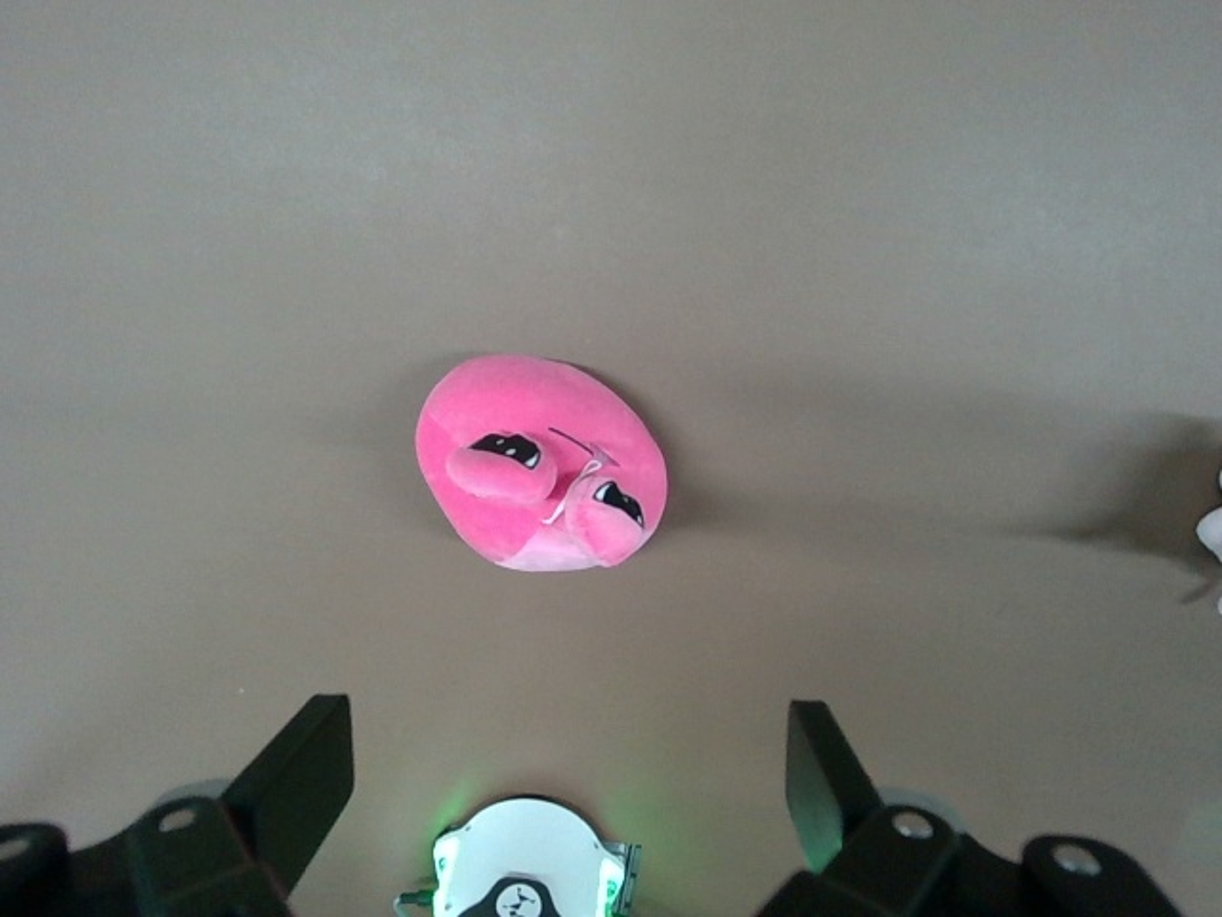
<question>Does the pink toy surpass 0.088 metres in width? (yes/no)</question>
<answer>Yes</answer>
